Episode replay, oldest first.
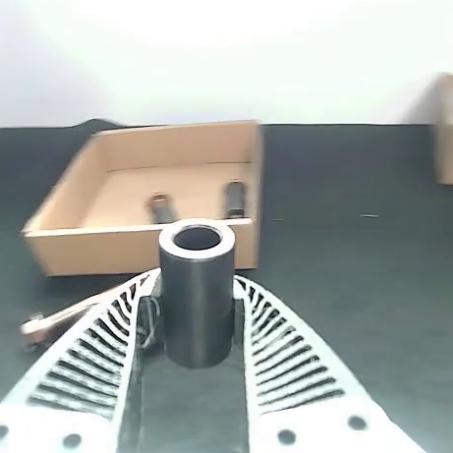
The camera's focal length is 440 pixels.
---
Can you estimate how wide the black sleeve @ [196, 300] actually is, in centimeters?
1.9 centimetres
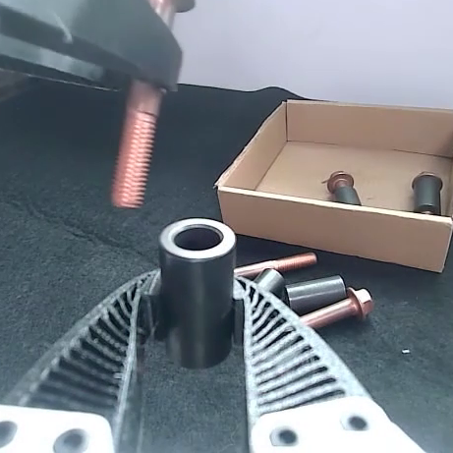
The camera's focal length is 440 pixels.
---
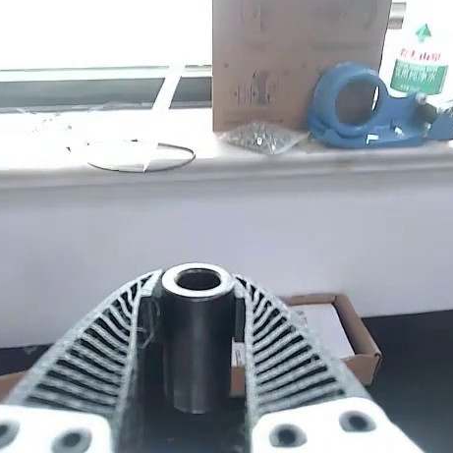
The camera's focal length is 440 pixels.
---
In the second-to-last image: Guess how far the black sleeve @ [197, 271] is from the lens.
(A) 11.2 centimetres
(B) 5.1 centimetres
A
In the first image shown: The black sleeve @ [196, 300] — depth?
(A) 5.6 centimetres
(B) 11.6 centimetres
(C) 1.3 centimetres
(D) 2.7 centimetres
B
